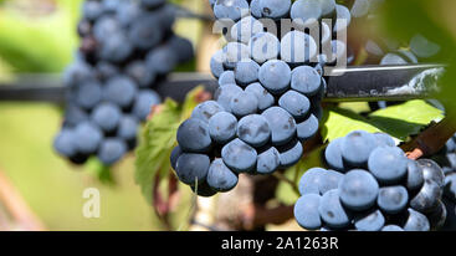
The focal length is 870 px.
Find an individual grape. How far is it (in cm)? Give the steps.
Pixel: (358, 190)
Opposite edges: (352, 170), (365, 209)
Span in the image = √((365 - 352)² + (209 - 170)²) = 41 px
Real span ≈ 1.6 cm
Distance from the camera = focal length × real span / span in the image = 870 × 1.6 / 41 = 34.0 cm
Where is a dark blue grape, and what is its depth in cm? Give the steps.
Pixel: (308, 211)
Opposite edges: (307, 194), (310, 229)
Span in the image = √((310 - 307)² + (229 - 194)²) = 35 px
Real span ≈ 1.4 cm
Distance from the camera = focal length × real span / span in the image = 870 × 1.4 / 35 = 34.8 cm
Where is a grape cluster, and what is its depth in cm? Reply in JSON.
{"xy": [264, 51], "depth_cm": 35.7}
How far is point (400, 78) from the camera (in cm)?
35.9
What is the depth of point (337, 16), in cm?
37.1
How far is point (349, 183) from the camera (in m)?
0.336
